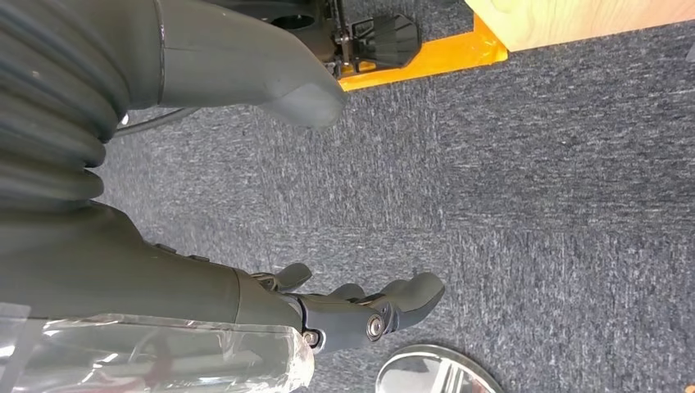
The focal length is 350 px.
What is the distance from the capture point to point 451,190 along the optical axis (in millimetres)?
716

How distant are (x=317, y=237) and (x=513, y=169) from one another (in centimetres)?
49.3

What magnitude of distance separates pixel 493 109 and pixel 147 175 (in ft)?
3.746

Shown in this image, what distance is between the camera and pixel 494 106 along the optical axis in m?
0.639

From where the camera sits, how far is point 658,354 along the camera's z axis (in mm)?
606

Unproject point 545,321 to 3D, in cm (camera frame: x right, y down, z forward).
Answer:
(39.0, 23.6, 68.6)

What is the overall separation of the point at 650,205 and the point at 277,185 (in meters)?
0.776

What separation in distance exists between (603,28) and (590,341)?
0.540 metres

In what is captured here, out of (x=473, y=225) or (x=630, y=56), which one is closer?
(x=630, y=56)

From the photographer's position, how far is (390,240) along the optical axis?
81.4cm

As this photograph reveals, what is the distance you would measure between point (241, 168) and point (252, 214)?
0.450ft

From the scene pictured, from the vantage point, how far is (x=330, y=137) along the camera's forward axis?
828mm

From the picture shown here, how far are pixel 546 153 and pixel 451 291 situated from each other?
345 mm

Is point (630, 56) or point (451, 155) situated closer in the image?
point (630, 56)

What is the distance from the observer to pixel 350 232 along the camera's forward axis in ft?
2.838

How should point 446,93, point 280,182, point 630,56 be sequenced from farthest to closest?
point 280,182
point 446,93
point 630,56

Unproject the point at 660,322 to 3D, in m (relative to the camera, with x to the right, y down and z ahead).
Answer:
(0.533, 0.207, 0.592)

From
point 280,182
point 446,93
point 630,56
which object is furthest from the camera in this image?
point 280,182

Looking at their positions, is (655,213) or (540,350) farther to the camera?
(540,350)

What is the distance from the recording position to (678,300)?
57.4 centimetres

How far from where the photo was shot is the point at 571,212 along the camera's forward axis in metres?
0.619

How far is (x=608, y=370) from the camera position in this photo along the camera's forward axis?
2.133ft

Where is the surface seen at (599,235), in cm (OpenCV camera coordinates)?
(43.9, 5.9, 60.6)
